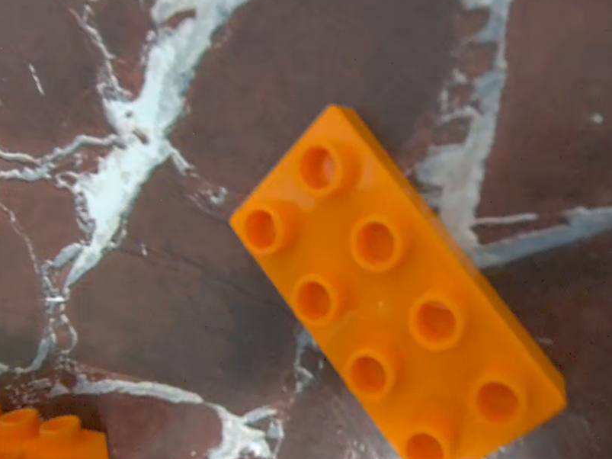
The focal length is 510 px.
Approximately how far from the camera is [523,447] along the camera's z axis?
0.311 feet

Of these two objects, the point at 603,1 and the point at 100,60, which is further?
the point at 100,60

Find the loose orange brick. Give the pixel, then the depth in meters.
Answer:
[395,296], 0.091 meters

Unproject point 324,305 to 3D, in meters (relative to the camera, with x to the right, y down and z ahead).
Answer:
(0.004, 0.014, 0.099)

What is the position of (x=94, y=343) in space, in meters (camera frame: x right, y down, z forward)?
(-0.056, 0.029, 0.143)

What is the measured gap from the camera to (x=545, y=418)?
3.27 inches

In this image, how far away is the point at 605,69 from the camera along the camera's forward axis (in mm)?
82

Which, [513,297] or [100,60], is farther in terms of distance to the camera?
[100,60]

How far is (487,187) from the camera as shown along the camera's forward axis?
0.09 m

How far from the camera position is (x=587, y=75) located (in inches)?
3.28

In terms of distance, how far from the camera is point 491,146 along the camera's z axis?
0.301 feet

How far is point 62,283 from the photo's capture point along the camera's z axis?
14.5 cm

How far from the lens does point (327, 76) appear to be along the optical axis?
10.4cm

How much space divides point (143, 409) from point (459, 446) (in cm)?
8.5

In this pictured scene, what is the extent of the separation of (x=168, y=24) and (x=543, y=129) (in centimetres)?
8.3

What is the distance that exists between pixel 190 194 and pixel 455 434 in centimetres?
7.6

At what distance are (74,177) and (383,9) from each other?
0.289 feet

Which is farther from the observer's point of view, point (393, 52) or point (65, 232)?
point (65, 232)
